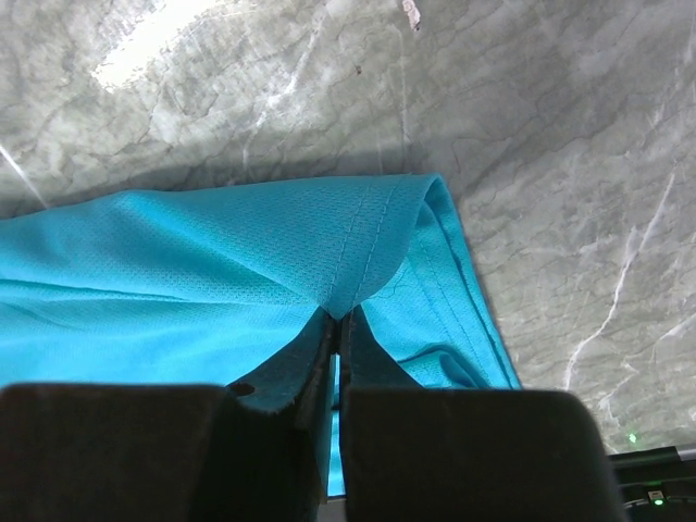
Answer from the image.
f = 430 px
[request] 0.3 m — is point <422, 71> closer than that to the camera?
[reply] yes
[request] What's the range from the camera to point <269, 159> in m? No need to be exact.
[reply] 0.15 m
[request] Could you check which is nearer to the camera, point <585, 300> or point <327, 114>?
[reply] point <327, 114>
